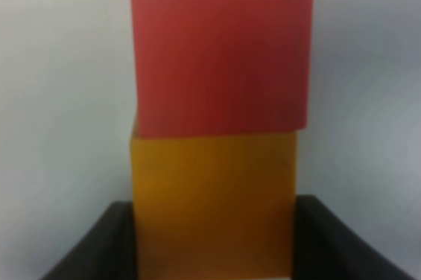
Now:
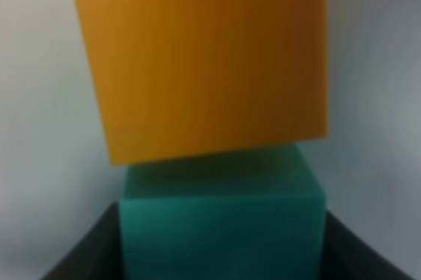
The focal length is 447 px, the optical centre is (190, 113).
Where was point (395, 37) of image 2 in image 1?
[338, 188]
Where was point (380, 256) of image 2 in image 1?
on the gripper
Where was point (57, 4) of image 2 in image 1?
[96, 134]
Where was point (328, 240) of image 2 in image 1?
moved
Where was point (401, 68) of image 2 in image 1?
[341, 210]
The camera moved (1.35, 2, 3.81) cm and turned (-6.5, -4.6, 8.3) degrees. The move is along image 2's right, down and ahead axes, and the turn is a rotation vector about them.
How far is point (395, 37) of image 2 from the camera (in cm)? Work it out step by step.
In image 1: (338, 188)
Lens distortion: small
Without the rotation = (338, 188) rotated by (6.5, 4.6, -8.3) degrees = (383, 113)
Shift in y = 113 - 37 = 76 px
Pixels from centre = 113 - 113 = 0 px
Depth = (focal length * move down - pixels from centre * move ahead) / shift = (447 * 2 - 0 * 3.81) / 76 = (894 - 0) / 76 = 894 / 76 = 11.8 cm
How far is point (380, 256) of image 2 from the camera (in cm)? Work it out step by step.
In image 1: it moves with the camera, so can't triangulate
Estimated depth: about 9.4 cm
